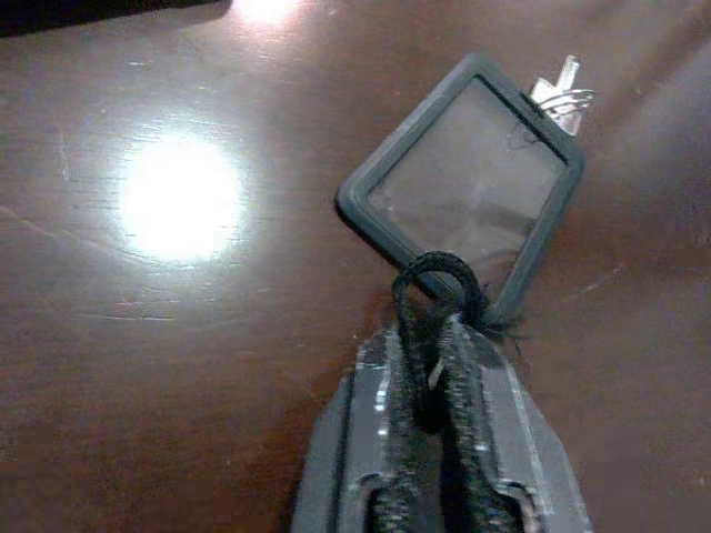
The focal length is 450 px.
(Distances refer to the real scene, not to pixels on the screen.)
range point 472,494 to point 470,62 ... 14.1 cm
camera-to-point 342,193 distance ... 12.3 cm
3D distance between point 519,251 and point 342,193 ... 6.0 cm
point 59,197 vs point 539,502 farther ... point 59,197
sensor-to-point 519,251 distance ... 14.3 cm
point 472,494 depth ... 6.5 cm
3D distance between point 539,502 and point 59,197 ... 10.6 cm
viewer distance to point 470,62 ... 15.8 cm
